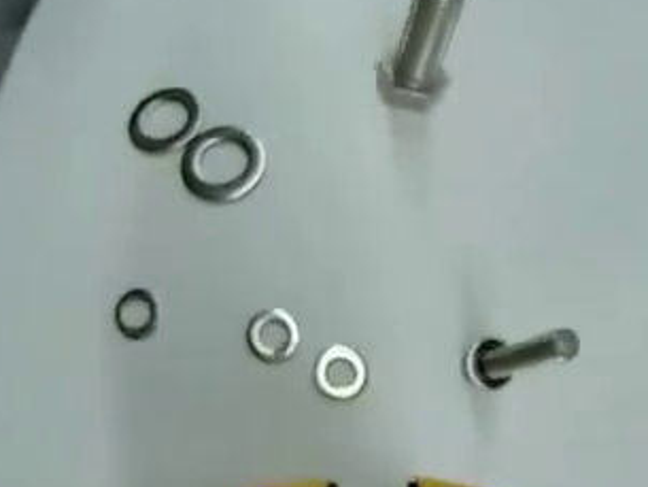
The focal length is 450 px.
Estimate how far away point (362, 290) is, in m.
0.165
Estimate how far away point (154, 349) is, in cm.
15.0
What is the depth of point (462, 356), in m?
0.162
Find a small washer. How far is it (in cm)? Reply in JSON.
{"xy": [338, 354], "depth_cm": 15.7}
